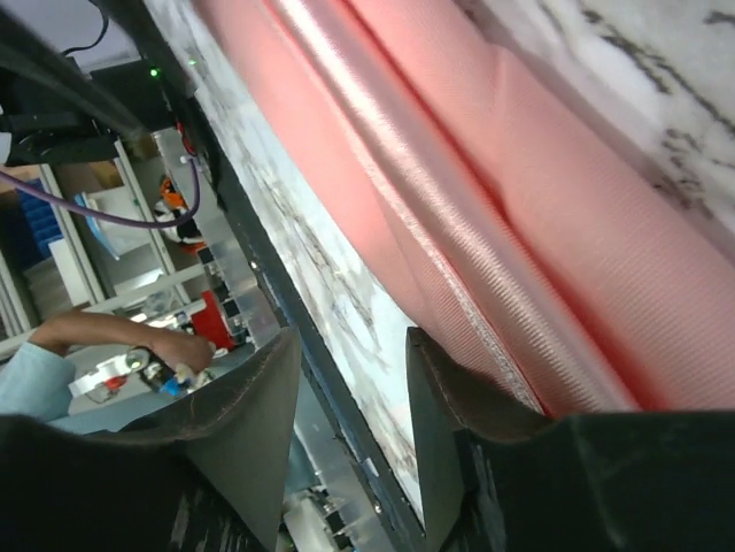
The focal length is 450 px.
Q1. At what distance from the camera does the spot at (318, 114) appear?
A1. approximately 12.8 cm

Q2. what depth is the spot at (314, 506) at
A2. approximately 96.8 cm

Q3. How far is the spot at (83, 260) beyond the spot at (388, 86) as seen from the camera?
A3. approximately 194.1 cm

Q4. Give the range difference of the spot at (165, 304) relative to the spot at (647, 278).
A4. approximately 211.5 cm

